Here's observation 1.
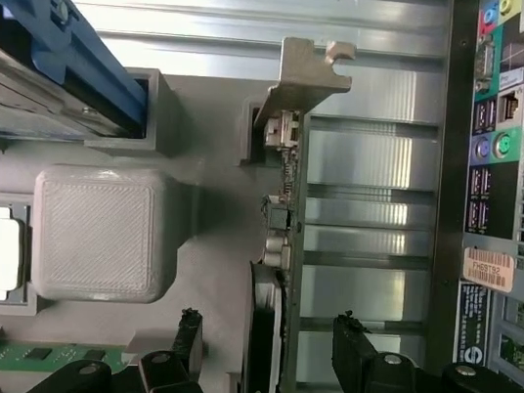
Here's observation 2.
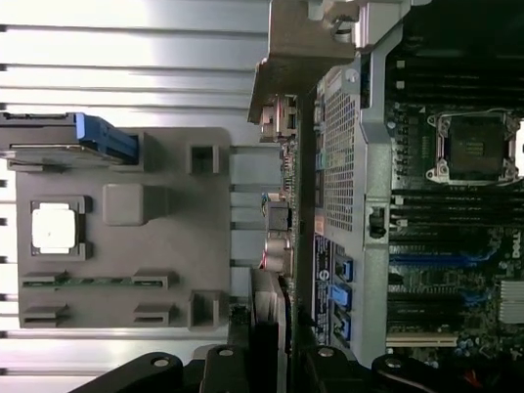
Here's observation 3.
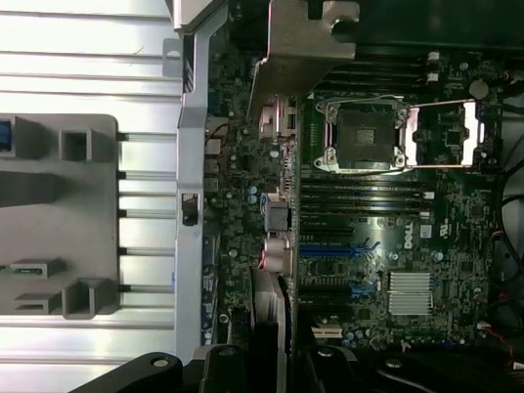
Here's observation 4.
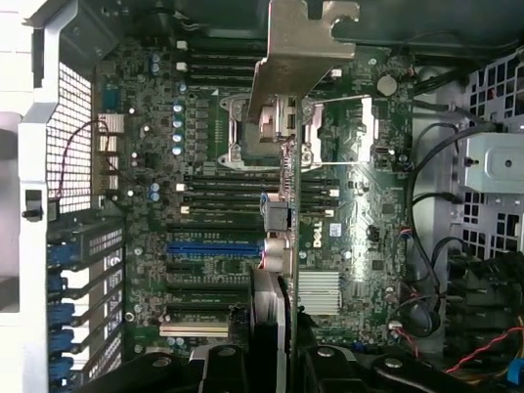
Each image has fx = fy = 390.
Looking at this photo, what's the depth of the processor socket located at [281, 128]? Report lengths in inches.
5.5 inches

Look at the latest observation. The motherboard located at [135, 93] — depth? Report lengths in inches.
14.7 inches

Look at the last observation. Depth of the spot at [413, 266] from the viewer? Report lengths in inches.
15.8 inches

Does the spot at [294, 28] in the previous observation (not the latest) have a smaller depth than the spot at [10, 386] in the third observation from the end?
yes

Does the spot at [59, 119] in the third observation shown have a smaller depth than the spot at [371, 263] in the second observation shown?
no

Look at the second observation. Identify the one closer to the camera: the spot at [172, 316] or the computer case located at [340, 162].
the computer case located at [340, 162]

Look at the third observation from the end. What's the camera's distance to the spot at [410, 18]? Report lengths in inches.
12.2 inches

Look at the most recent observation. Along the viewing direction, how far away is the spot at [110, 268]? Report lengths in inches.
13.2 inches

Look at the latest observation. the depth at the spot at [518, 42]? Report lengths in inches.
14.4 inches

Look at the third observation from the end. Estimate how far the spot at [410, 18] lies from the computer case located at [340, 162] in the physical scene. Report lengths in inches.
5.0 inches

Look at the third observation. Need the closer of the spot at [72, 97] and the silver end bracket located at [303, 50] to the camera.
the silver end bracket located at [303, 50]

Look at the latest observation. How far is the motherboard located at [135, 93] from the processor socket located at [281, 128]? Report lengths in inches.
11.0 inches

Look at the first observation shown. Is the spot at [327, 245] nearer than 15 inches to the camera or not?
yes

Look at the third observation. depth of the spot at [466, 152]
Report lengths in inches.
13.8 inches

